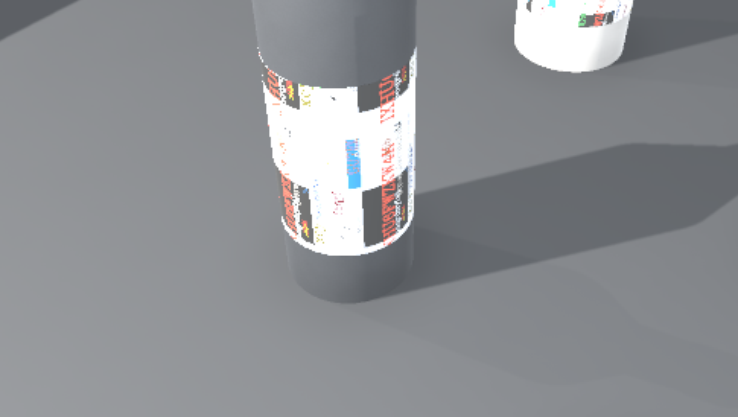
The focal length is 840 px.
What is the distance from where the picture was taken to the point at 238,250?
51.4cm

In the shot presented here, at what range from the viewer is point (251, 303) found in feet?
1.586

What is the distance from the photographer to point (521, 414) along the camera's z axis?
1.391ft

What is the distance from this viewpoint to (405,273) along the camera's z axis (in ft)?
1.612

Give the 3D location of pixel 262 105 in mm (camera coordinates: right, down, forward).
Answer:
(-78, -76, 621)

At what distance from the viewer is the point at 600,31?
0.620 metres

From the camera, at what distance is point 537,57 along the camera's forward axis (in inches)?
25.53

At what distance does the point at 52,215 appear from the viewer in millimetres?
542

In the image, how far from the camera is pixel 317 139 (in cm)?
40.0

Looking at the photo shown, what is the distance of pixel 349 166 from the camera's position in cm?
41.0

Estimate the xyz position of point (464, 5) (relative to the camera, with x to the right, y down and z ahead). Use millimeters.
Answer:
(83, -176, 720)
